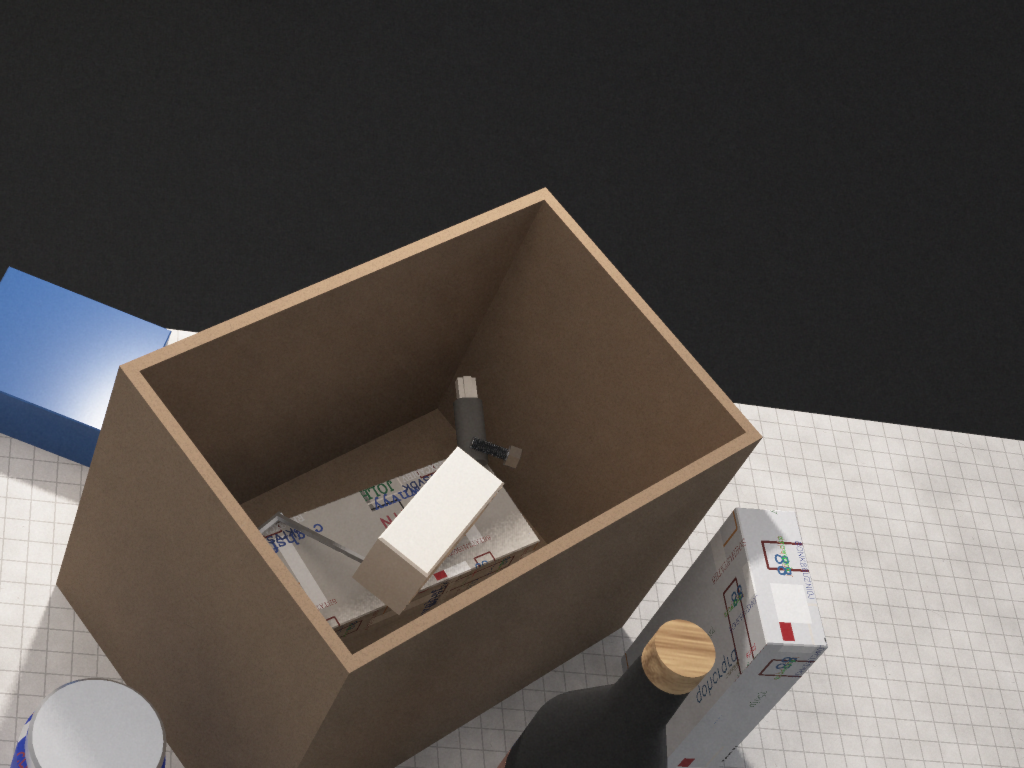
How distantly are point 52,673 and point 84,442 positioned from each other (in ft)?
0.48

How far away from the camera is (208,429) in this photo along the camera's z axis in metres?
1.12

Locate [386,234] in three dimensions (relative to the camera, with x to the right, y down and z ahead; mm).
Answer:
(-147, -175, 2326)

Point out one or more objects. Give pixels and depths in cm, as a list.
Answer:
- block (427, 530): 107.5 cm

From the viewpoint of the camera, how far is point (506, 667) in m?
1.16

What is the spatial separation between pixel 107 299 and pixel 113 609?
106.0 cm

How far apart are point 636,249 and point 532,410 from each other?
1.21 metres

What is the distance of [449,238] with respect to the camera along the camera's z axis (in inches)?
44.62

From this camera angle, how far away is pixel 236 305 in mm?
2192

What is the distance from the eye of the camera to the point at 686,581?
1.19 meters

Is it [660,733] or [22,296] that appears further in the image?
[22,296]

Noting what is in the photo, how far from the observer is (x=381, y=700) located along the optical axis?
1028 mm

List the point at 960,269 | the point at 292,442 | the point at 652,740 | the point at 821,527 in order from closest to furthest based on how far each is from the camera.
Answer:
the point at 652,740, the point at 292,442, the point at 821,527, the point at 960,269

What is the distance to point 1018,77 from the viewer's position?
2912 millimetres

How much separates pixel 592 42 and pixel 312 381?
1.57 m

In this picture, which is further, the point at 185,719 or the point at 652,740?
the point at 185,719

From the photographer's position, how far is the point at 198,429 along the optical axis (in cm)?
111.4

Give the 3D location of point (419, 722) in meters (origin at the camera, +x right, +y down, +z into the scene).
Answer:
(-0.052, 0.191, 1.124)
